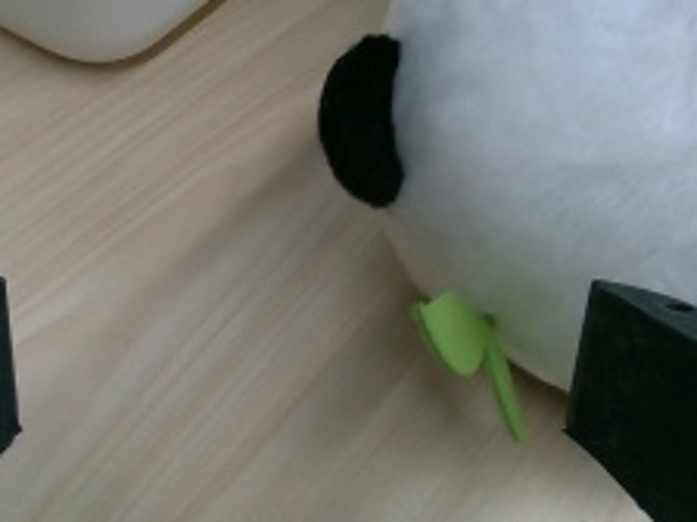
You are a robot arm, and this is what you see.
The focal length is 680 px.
**Question:** Check whether the distance from the camera to the spot at pixel (238, 458) is below 43 cm.
**Answer:** yes

**Question:** Check whether the distance from the camera to the green tag seen at (468, 346) is below 7.9 cm.
**Answer:** no

**Question:** Check whether the distance from the camera to the spot at pixel (409, 514) is below 7.4 cm.
**Answer:** no

**Question:** Check whether the distance from the camera to the spot at pixel (29, 150) is below 13 cm.
**Answer:** no

**Question:** Check whether the distance from the camera to the spot at pixel (185, 284) is below 42 cm.
**Answer:** yes

